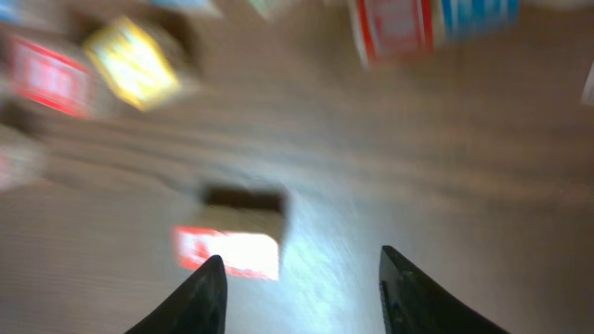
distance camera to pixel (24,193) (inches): 8.6
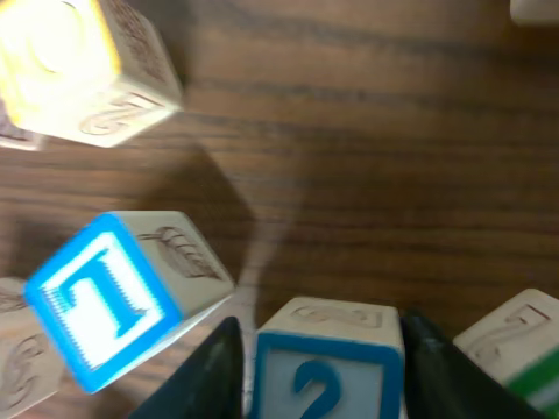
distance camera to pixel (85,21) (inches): 3.5
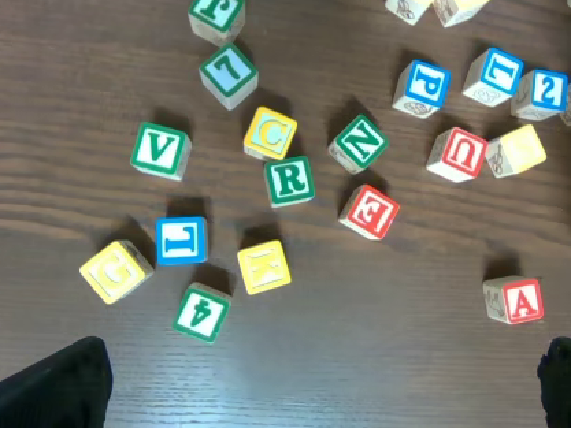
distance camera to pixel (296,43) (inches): 13.6
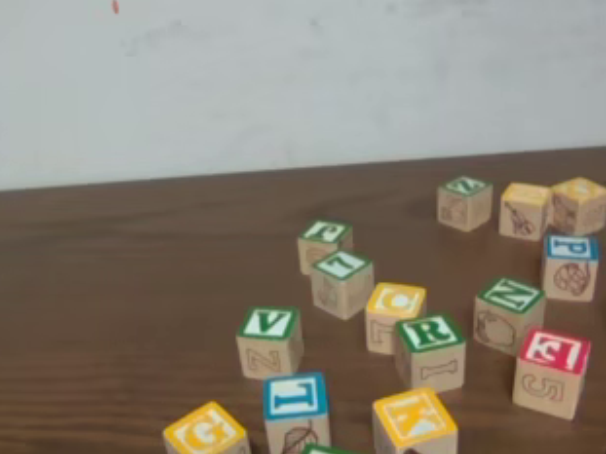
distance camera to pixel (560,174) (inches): 22.2
